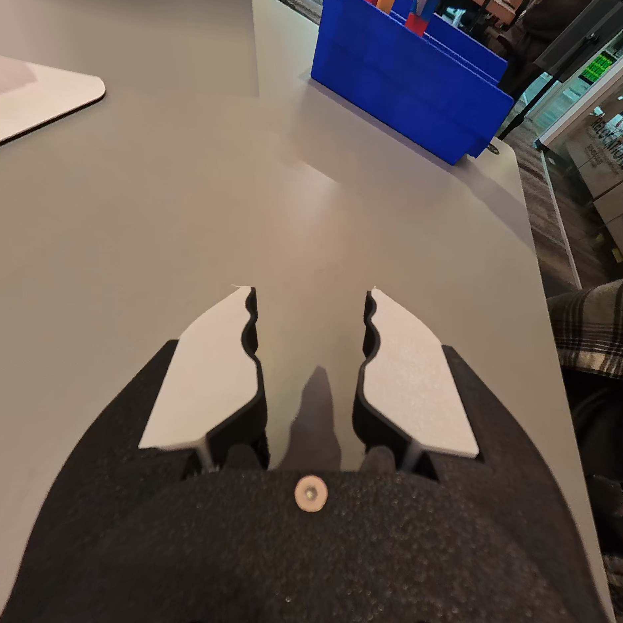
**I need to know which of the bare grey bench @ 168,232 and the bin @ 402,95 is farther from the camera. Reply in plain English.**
As for the bare grey bench @ 168,232 and the bin @ 402,95, the farther away is the bin.

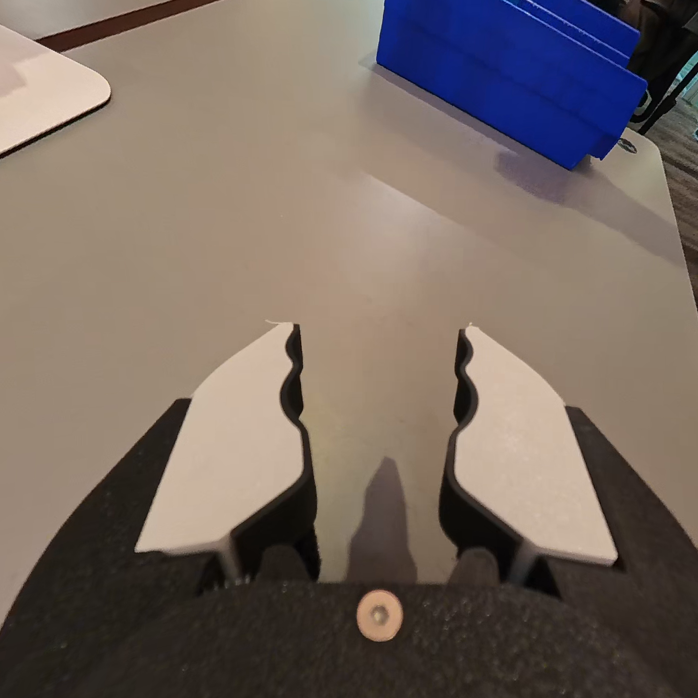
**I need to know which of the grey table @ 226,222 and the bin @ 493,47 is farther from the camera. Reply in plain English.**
As for the grey table @ 226,222 and the bin @ 493,47, the farther away is the bin.

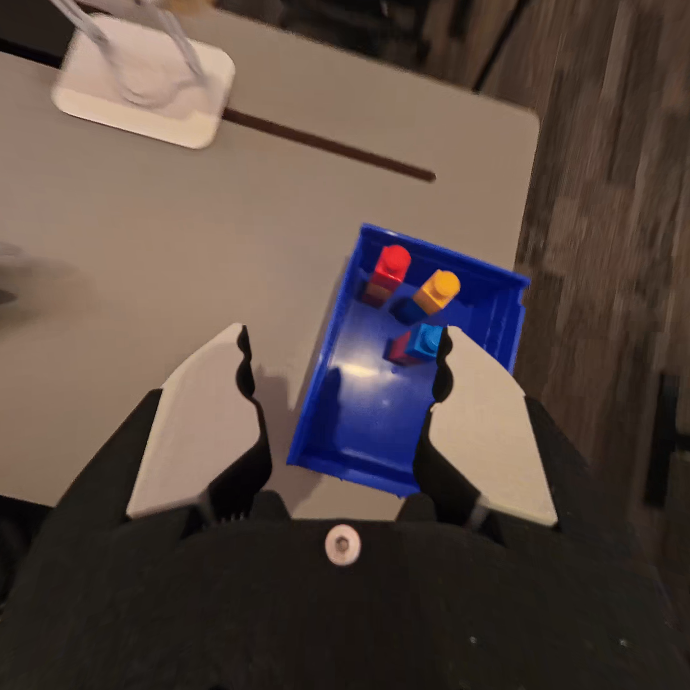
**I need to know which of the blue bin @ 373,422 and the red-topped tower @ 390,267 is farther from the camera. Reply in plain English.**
As for the blue bin @ 373,422 and the red-topped tower @ 390,267, the farther away is the blue bin.

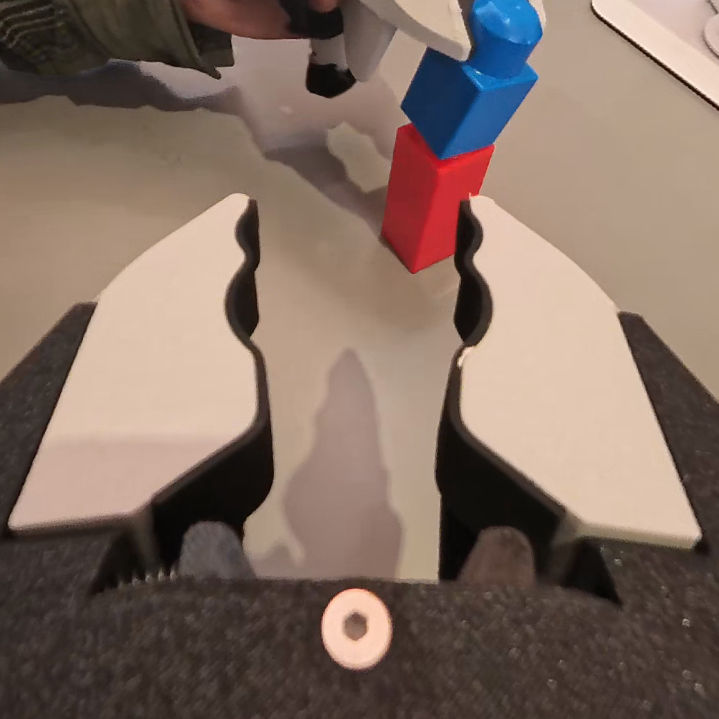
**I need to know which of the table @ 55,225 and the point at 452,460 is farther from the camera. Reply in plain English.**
As for the table @ 55,225 and the point at 452,460, the farther away is the table @ 55,225.

